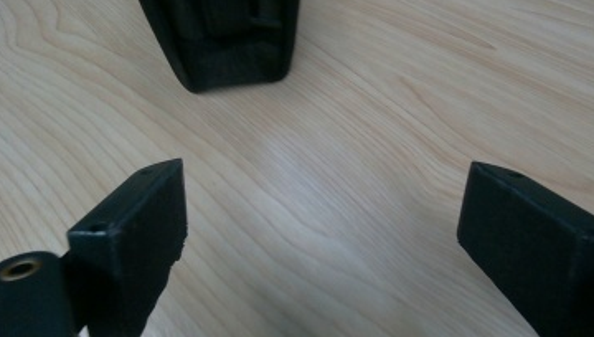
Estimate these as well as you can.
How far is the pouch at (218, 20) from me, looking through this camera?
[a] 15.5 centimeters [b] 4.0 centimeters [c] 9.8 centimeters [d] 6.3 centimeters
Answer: [a] 15.5 centimeters
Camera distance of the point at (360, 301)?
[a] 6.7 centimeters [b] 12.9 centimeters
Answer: [b] 12.9 centimeters
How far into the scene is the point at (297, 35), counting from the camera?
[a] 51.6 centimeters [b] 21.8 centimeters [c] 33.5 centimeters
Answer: [b] 21.8 centimeters
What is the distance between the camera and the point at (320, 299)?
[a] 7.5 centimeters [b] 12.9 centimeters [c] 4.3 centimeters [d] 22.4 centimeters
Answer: [b] 12.9 centimeters
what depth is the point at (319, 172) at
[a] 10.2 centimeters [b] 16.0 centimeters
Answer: [b] 16.0 centimeters
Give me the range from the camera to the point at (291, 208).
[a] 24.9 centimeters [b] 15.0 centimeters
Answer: [b] 15.0 centimeters
